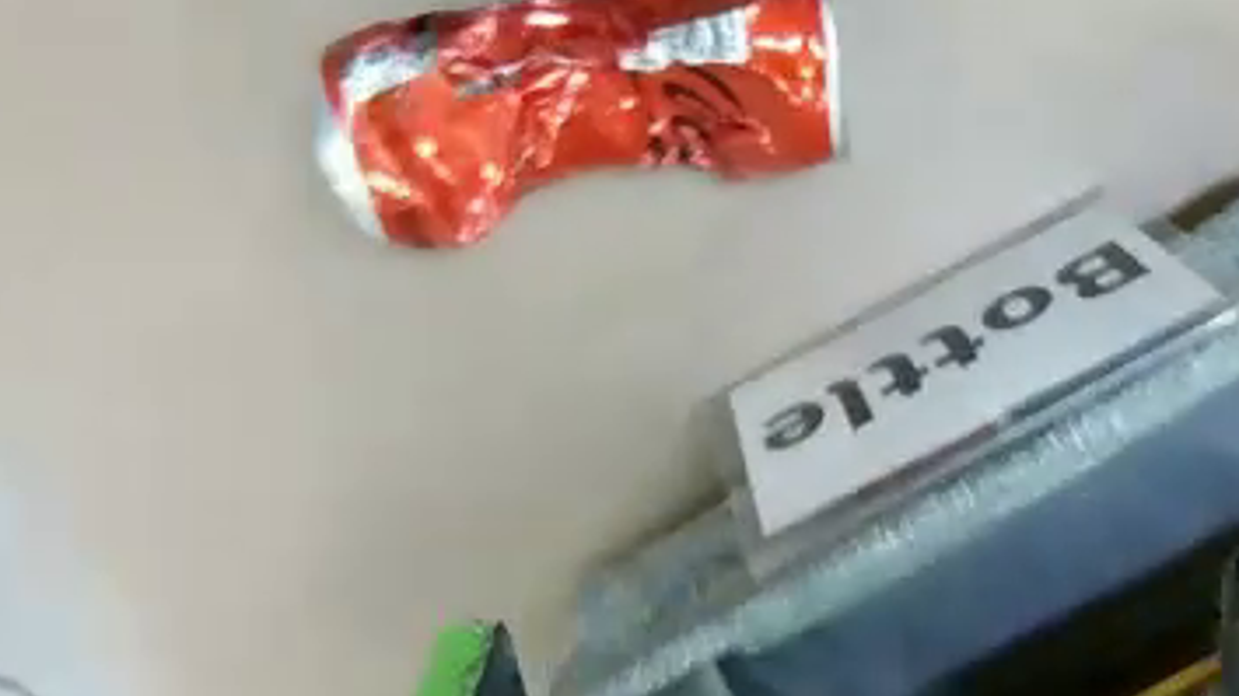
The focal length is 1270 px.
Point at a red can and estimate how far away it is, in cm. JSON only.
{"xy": [582, 85], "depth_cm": 28.8}
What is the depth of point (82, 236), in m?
0.342
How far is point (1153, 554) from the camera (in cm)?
31.7
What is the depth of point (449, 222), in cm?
29.9
